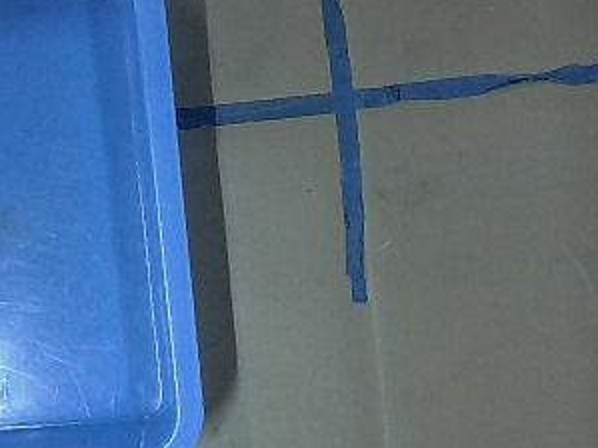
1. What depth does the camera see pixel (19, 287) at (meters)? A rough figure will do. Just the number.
0.47
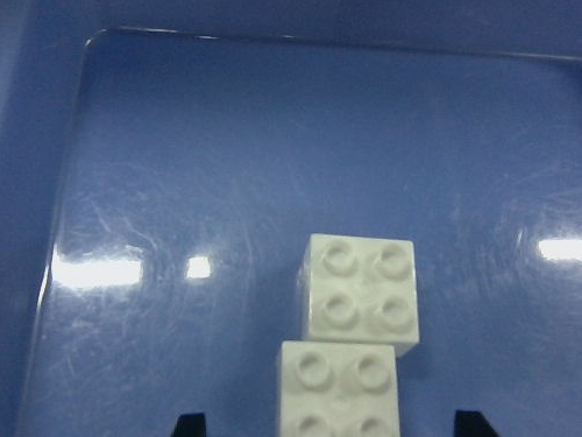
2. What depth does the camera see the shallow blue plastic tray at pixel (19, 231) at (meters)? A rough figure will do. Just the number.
0.16
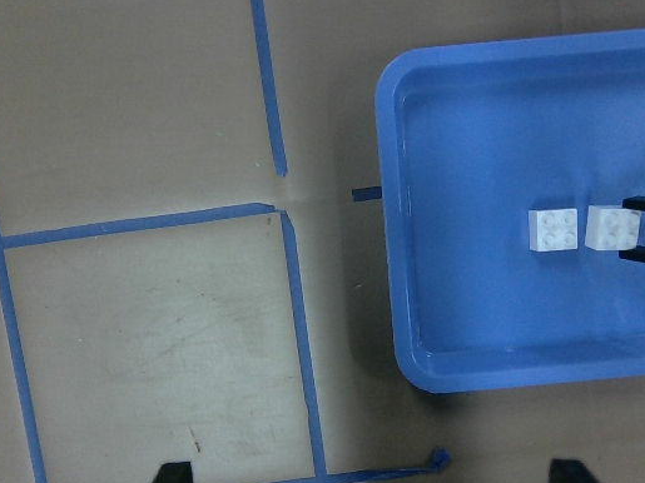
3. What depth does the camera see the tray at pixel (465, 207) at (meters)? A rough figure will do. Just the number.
0.48
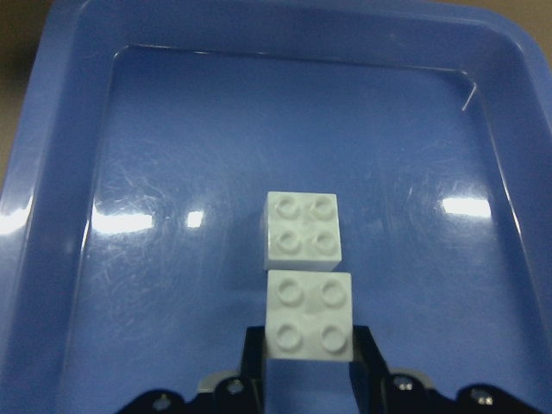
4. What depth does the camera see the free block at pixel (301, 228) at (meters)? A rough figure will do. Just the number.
0.18
